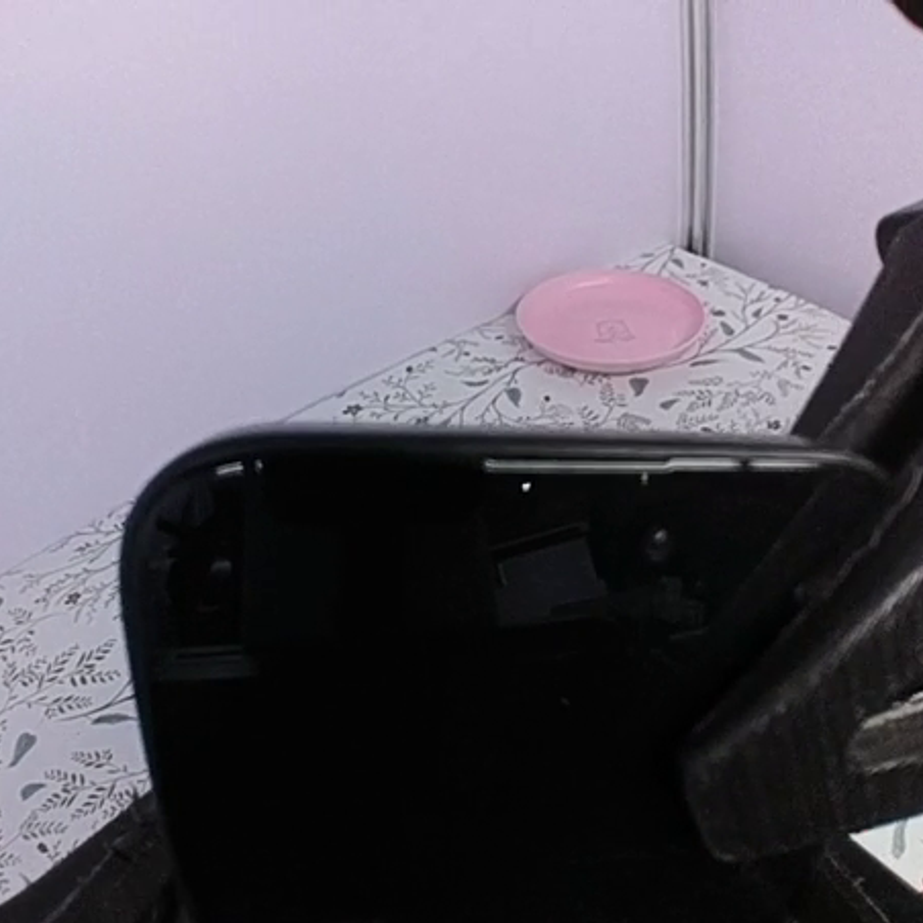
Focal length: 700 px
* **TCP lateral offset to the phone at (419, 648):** 4 mm left.
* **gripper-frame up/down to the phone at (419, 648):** 51 mm up.
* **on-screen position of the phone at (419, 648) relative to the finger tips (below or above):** Above.
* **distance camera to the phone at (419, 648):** 55 mm.
